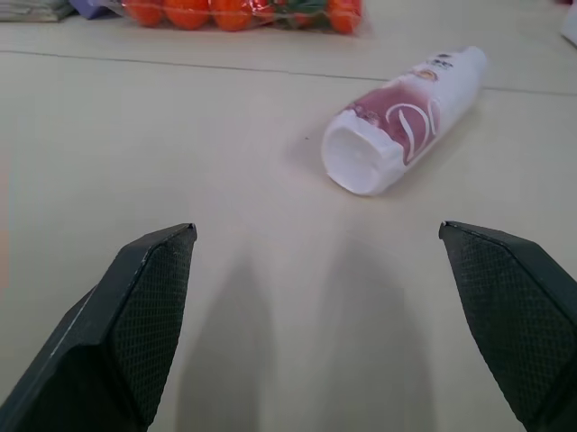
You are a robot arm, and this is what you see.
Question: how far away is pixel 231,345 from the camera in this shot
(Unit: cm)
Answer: 11.2 centimeters

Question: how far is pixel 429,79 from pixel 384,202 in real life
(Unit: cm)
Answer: 7.1 centimeters

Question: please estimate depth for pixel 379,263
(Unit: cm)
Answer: 14.0 centimeters

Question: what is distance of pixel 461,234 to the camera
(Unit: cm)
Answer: 9.1 centimeters

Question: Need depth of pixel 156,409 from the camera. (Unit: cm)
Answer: 6.9 centimeters

